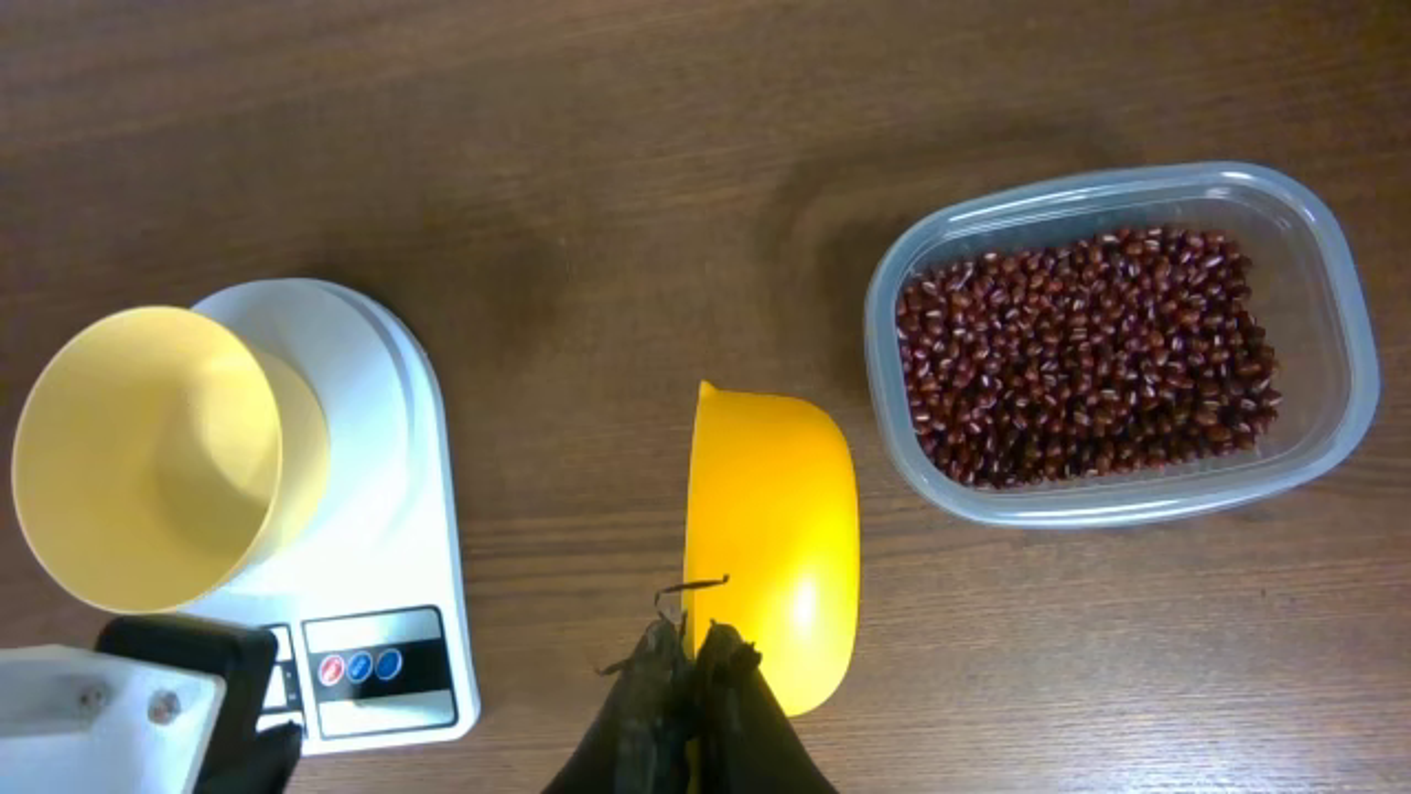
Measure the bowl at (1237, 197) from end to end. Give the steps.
Physical size ≈ 16.4 cm
Edges: (874, 397), (1361, 299)
Size in the image = √((1361 - 874)² + (397 - 299)²) = 497 px
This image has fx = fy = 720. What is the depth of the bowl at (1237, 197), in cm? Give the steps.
Distance from the camera = focal length × physical size / size in the image = 720 × 16.4 / 497 = 23.8 cm
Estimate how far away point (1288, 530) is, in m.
0.30
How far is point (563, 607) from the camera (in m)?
0.34
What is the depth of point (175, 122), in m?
0.40
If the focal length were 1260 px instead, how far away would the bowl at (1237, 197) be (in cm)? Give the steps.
Distance from the camera = focal length × physical size / size in the image = 1260 × 16.4 / 497 = 41.6 cm
